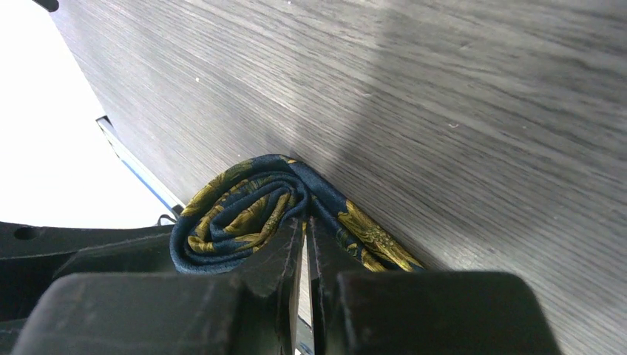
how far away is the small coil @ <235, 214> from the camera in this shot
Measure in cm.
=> 13.2
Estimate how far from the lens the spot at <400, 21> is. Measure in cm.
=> 7.3
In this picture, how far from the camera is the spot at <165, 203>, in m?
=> 0.446
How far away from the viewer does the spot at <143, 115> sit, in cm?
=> 27.8
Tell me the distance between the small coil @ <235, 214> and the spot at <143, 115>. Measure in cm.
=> 19.9
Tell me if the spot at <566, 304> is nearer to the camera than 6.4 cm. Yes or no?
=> no
